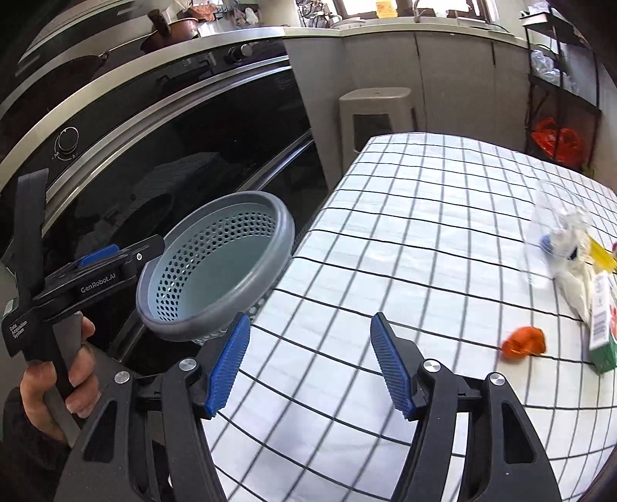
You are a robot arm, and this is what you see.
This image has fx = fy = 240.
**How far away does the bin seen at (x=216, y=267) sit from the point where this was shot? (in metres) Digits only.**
0.460

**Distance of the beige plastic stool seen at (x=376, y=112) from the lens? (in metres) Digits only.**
0.725

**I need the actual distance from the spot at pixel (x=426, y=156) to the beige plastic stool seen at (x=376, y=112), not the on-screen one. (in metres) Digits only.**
0.516

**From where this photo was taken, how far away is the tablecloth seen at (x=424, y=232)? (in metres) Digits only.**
0.251

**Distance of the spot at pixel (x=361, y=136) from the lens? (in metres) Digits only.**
0.834

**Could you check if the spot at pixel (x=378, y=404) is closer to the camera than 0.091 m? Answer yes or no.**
No

